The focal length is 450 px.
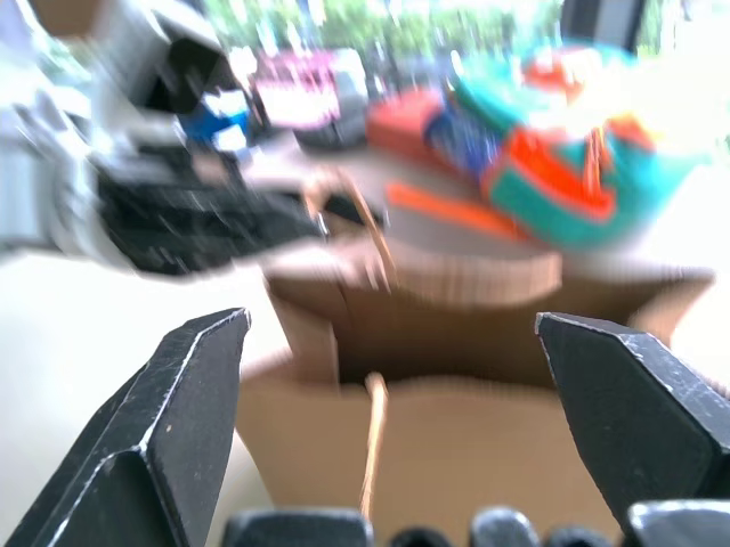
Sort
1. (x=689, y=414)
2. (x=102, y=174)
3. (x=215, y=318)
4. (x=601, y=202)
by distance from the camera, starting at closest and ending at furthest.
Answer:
1. (x=689, y=414)
2. (x=215, y=318)
3. (x=102, y=174)
4. (x=601, y=202)

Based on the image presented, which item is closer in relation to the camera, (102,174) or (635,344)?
(635,344)

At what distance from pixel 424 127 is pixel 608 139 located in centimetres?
21.6

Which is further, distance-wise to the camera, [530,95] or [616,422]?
[530,95]

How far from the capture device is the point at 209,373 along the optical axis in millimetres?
77

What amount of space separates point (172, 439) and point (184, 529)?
0.013 meters

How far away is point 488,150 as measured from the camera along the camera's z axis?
1.409 ft

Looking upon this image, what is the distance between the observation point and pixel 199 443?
7.0cm

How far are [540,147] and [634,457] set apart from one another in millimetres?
360

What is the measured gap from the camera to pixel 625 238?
0.397 meters

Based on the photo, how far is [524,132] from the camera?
1.280 feet

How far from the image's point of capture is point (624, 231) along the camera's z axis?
402 millimetres

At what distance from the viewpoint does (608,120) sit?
1.197 feet

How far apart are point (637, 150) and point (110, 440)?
0.414 meters

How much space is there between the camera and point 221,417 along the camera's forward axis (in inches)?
3.25

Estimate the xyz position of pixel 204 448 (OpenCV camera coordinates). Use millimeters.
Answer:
(-25, 29, 73)

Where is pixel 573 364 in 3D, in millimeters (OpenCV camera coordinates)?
(43, 19, 91)

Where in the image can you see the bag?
[455,446]
